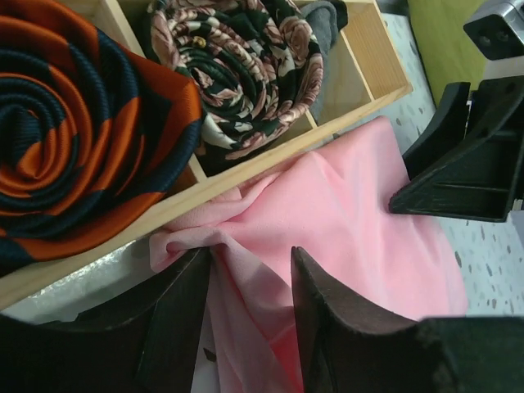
Which edge of the photo, right or left, is the orange-and-navy striped roll at x=101, y=123 nearer to?
Left.
Could the gripper sweep through the whole left half of the photo and hit the orange-and-navy striped roll at x=101, y=123?
Yes.
